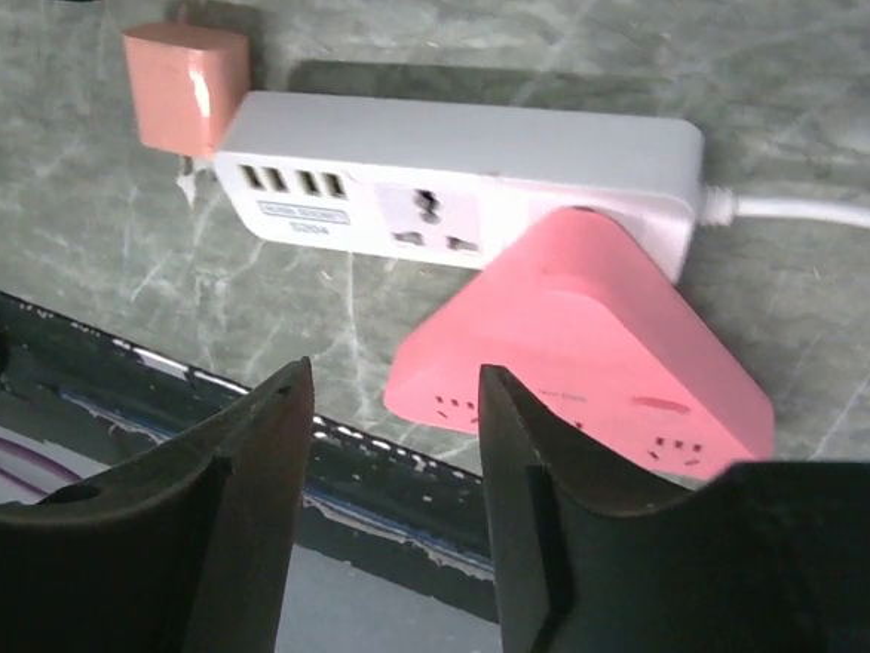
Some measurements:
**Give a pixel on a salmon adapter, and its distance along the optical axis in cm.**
(181, 86), 23 cm

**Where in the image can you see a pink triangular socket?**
(582, 334)

